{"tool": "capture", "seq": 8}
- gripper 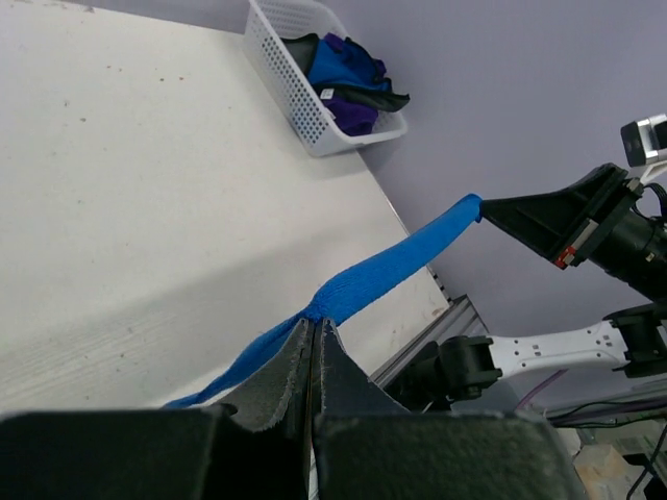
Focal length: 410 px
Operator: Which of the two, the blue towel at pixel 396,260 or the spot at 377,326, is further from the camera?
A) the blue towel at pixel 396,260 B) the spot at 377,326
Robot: B
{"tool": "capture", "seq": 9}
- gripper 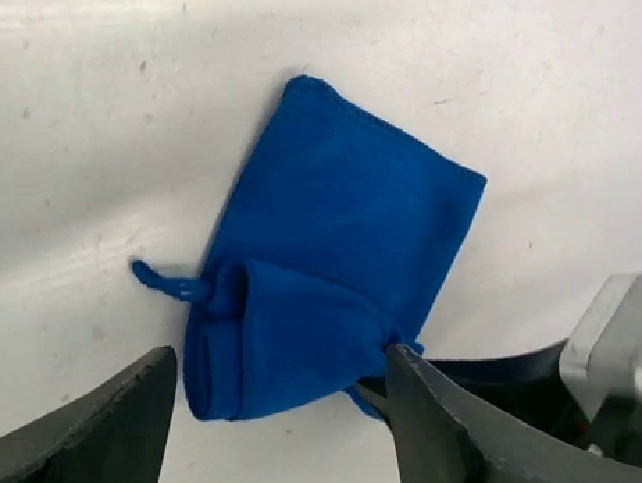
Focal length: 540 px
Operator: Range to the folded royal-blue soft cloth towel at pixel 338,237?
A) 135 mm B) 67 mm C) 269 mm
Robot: C
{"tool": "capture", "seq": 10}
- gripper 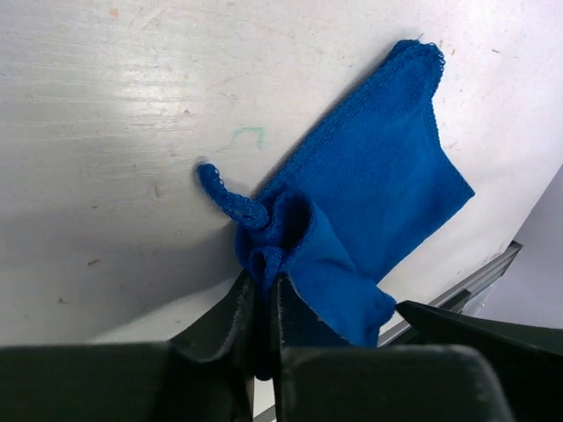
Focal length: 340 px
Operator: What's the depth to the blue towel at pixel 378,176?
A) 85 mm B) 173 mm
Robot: B
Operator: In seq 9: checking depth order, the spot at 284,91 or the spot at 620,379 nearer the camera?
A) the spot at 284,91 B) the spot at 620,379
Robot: B
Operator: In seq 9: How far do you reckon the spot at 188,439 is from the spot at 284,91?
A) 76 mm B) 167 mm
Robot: B
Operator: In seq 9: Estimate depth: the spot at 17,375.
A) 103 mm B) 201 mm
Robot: B
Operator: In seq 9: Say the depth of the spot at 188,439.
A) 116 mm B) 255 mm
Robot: B
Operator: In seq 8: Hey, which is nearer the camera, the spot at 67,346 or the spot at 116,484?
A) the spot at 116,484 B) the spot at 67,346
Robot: A
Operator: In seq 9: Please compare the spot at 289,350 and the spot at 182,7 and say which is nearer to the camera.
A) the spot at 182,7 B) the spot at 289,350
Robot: A
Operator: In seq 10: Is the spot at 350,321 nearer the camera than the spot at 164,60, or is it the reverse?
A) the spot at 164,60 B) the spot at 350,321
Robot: A
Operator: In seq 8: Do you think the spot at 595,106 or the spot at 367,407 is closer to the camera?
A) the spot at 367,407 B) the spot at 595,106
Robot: A
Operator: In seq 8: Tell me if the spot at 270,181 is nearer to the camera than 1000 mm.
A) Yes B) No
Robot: A
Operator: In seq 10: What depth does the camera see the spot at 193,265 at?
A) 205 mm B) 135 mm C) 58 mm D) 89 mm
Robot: B
